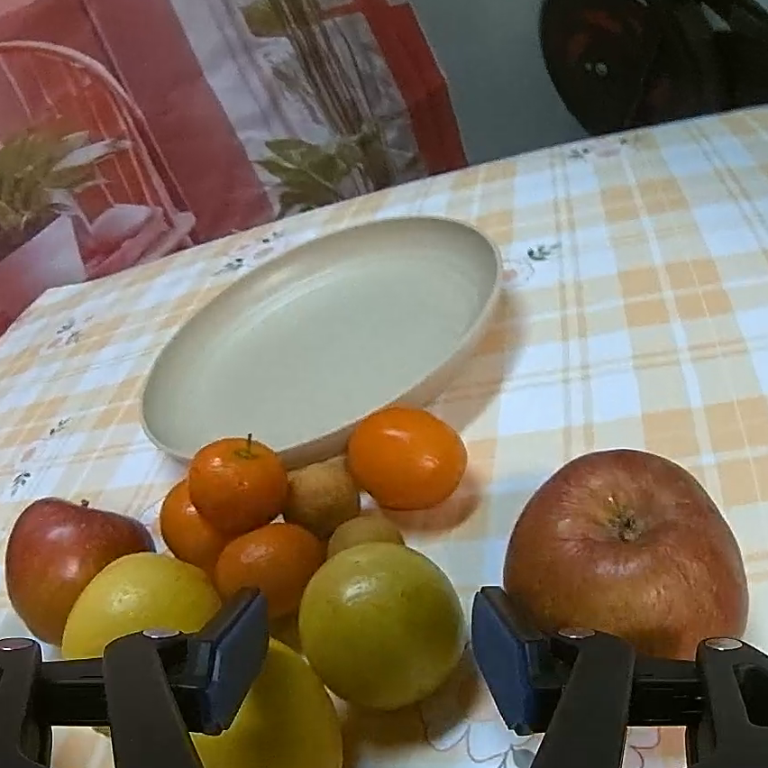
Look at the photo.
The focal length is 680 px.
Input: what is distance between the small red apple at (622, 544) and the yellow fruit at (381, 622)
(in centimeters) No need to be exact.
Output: 6 centimeters
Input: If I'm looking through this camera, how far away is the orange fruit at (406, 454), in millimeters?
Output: 230 millimeters
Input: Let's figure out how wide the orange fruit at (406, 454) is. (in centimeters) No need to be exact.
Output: 4 centimeters
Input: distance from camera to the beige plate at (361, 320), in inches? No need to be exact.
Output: 14 inches
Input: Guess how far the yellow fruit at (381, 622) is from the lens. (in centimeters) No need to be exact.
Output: 17 centimeters
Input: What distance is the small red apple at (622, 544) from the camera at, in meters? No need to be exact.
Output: 0.14 meters
